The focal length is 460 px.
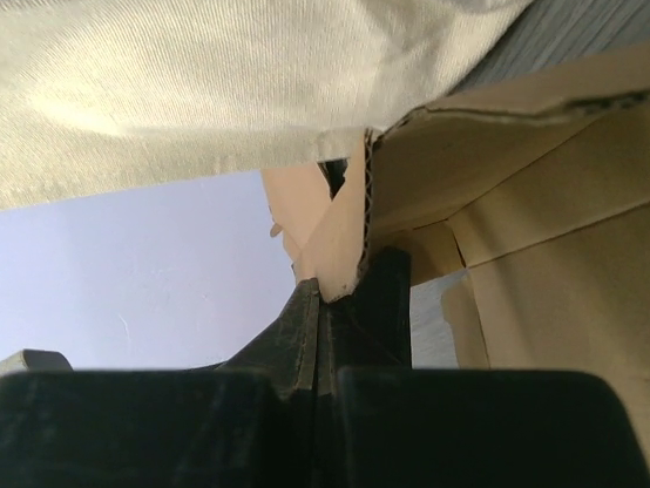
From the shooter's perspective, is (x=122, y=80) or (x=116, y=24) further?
(x=122, y=80)

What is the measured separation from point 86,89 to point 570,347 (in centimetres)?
18.5

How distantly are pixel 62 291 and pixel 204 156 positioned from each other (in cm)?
64.9

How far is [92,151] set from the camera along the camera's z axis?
0.212 meters

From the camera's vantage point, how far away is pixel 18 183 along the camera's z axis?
0.214m

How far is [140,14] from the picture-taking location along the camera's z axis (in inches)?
4.83

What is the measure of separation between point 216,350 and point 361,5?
688 millimetres

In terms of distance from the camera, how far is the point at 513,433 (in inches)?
1.26

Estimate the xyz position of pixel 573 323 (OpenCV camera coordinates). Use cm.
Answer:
(7.7, 2.5, 14.1)

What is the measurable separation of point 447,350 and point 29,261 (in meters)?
0.740

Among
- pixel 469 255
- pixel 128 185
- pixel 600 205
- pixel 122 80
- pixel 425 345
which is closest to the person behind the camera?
pixel 600 205

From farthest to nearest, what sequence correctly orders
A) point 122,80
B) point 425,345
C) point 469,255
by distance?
point 425,345 > point 469,255 > point 122,80

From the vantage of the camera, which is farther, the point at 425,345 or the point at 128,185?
the point at 425,345

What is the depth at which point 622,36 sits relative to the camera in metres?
0.112

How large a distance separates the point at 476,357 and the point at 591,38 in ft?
0.443

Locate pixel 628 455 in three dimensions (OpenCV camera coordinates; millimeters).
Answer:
(21, 15, 31)

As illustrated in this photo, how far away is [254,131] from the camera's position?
0.650 feet

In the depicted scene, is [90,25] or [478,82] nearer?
[90,25]

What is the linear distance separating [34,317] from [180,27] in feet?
2.487

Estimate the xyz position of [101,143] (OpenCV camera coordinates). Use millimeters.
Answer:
(-102, -46, 208)

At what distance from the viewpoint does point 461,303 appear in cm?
21.2

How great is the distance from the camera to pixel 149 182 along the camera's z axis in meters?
0.232

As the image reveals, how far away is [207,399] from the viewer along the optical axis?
3.4cm
